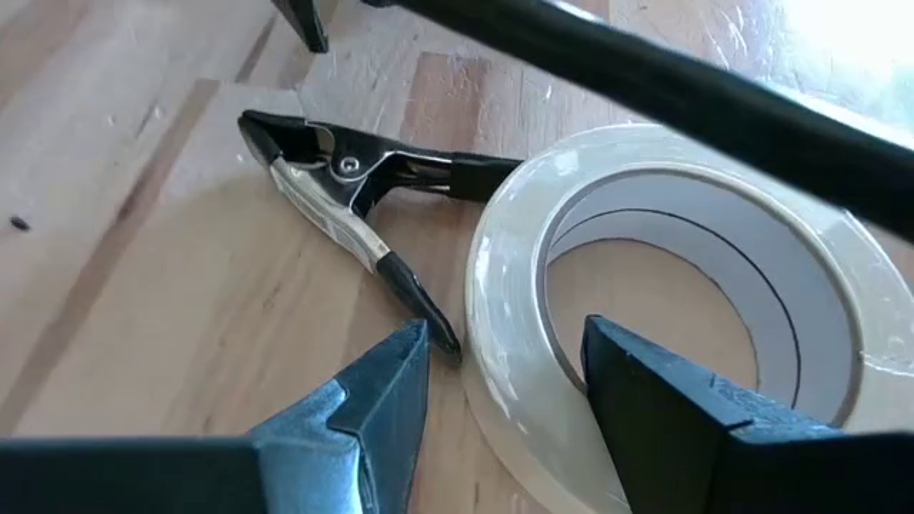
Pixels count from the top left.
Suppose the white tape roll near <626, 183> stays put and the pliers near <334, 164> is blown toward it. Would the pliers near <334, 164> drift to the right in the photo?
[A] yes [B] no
[A]
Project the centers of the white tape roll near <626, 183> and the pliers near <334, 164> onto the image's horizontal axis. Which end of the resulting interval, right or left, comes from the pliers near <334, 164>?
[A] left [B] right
[A]
